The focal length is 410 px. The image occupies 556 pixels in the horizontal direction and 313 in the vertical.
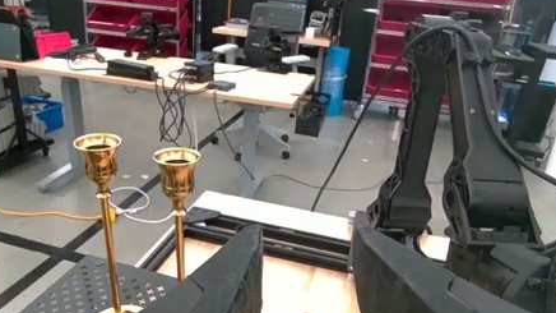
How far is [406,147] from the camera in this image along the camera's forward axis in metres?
0.61

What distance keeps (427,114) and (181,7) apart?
197.36 inches

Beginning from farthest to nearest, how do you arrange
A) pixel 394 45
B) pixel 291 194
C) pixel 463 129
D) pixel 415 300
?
pixel 394 45
pixel 291 194
pixel 463 129
pixel 415 300

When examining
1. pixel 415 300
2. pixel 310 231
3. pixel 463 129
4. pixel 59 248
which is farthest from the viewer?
pixel 59 248

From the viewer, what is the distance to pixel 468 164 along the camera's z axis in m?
0.42

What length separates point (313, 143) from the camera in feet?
12.26

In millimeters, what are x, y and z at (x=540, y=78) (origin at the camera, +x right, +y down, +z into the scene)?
(2346, -694, 3731)

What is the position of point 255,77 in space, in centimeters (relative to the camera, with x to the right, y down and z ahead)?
(-13.2, -46.3, 245.5)

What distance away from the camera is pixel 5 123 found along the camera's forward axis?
8.643 ft

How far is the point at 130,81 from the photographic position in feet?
7.12

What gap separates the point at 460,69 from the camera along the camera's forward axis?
473 mm

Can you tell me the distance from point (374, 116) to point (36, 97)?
3292 mm

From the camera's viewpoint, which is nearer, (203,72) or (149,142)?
(203,72)

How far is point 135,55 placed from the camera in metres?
2.62

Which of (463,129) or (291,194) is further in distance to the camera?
(291,194)

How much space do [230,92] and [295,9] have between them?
5.023 ft

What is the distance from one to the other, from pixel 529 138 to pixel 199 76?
120.33 inches

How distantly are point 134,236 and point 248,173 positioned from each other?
2.973ft

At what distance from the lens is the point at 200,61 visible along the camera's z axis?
229.2cm

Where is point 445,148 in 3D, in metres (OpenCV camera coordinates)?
(1.510, -0.066, 3.737)

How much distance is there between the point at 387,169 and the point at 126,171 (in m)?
2.00

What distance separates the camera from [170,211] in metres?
2.46

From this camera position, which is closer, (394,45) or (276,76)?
(276,76)
